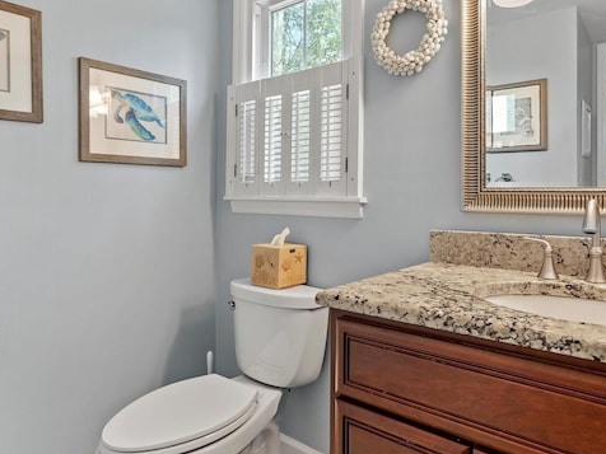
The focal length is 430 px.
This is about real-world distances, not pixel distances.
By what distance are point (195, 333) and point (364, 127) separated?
51.6 inches

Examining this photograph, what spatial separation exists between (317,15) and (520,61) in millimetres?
962

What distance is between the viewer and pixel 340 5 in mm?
1722

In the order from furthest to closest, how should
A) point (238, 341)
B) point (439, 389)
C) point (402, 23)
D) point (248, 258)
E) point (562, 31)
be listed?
point (248, 258) → point (238, 341) → point (402, 23) → point (562, 31) → point (439, 389)

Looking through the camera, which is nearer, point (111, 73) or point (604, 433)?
point (604, 433)

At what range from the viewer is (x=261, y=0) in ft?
6.52

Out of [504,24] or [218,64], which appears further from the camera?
[218,64]

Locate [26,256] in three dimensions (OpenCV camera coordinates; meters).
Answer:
(-0.99, 0.10, 1.63)

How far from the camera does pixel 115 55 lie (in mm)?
1804

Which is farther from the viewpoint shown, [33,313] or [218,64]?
[218,64]

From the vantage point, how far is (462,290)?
0.94m

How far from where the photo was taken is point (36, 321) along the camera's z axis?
65.7 inches

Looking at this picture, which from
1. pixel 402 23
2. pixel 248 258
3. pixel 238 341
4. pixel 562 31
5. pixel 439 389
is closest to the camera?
pixel 439 389

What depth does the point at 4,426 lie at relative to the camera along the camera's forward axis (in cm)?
162

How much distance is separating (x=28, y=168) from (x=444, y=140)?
147 centimetres

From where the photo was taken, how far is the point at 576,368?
0.63 m

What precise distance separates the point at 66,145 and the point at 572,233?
1776mm

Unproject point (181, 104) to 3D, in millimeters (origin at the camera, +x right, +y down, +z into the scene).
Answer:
(-565, -576, 2029)

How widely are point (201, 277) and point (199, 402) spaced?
78 centimetres

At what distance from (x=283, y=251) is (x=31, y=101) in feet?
3.47

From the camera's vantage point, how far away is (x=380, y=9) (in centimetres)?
150

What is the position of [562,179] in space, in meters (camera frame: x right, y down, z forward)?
(0.72, -0.13, 1.13)

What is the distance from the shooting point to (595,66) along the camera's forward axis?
3.54 feet
